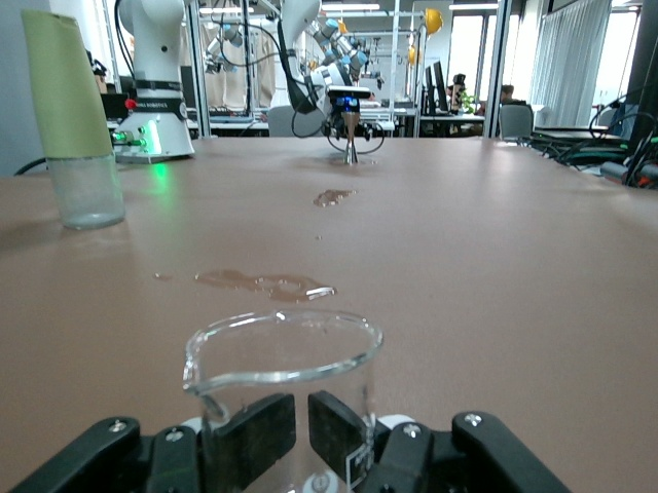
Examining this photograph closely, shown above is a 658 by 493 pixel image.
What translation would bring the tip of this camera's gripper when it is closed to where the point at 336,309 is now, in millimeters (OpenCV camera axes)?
(15, -14, 131)

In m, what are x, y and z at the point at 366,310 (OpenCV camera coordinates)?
(0.026, 0.046, 0.294)

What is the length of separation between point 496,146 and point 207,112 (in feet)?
3.75

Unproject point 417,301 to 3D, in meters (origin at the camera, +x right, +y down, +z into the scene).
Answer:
(0.067, 0.041, 0.308)

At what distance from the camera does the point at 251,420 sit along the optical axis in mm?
97

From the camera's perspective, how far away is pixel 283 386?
99mm

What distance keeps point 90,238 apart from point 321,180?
1.386 feet

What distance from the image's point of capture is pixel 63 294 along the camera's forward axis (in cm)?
31.9

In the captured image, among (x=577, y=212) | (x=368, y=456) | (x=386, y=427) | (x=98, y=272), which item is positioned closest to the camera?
(x=368, y=456)

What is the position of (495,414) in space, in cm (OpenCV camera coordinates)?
(8.1, 8.3, 19.6)

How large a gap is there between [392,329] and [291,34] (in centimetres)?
103.4

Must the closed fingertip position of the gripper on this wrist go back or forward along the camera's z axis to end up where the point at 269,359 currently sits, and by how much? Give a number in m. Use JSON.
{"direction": "back", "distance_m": 0.038}

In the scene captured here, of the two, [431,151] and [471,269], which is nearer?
[471,269]

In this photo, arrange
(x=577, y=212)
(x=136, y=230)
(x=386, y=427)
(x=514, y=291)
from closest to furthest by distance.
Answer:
(x=386, y=427) → (x=514, y=291) → (x=136, y=230) → (x=577, y=212)

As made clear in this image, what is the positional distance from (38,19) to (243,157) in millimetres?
659

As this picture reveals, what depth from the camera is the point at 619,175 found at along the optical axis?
0.80m

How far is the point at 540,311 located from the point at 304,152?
976 mm

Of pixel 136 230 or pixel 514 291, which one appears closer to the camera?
pixel 514 291

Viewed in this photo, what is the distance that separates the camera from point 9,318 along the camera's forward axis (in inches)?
11.20

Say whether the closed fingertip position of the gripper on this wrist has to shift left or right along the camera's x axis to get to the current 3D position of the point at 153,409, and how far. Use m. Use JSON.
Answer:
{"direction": "left", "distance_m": 0.079}

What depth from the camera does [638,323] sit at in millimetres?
275

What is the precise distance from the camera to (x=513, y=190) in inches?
26.77

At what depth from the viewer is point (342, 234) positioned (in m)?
0.46

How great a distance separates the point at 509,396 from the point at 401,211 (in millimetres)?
374

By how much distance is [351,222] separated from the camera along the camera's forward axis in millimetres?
505

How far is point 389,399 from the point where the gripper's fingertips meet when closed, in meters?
0.06
